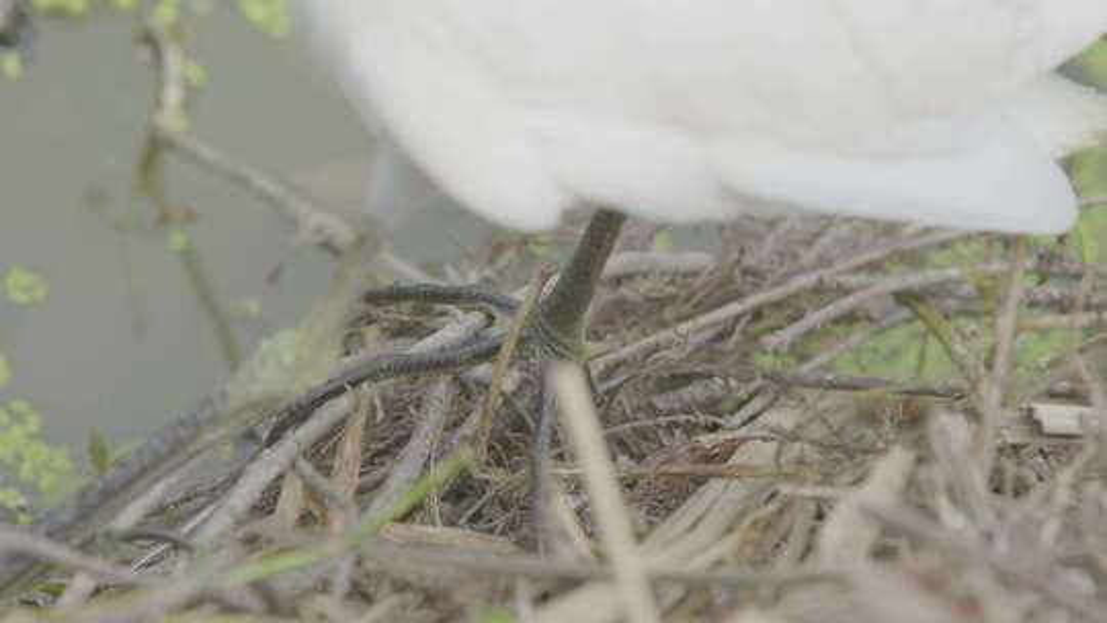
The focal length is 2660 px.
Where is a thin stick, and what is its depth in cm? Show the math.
Location: (769, 298)
Edge pixels: (593, 363), (962, 232)
Span in pixels = √((962 - 593)² + (363 - 232)²) = 392 px
Physical span ≈ 22.0 cm
Distance = focal length · physical span / span in pixels = 2660 · 22.0 / 392 = 149.3 cm
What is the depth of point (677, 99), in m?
1.17
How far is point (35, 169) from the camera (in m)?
1.92
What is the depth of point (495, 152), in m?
1.15
